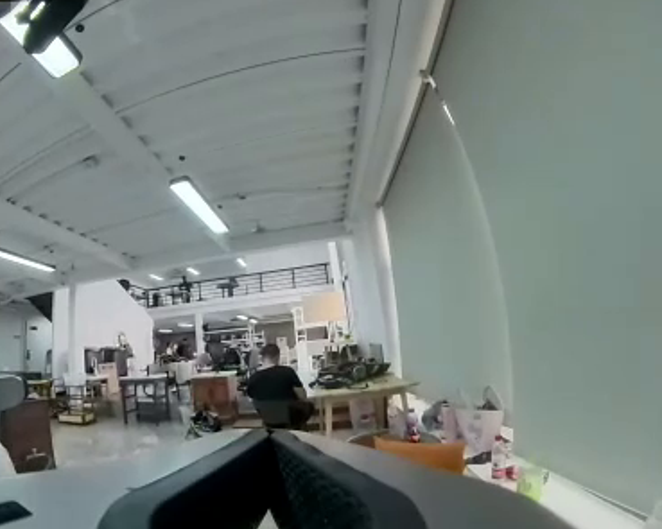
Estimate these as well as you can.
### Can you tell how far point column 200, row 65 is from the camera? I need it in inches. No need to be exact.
56 in.

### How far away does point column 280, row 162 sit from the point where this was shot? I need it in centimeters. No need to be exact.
262 cm.

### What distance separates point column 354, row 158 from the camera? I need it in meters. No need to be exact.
2.71 m.

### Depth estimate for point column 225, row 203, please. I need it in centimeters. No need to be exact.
310 cm.

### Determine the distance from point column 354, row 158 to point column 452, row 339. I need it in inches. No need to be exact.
75 in.

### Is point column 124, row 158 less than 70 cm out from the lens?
No.

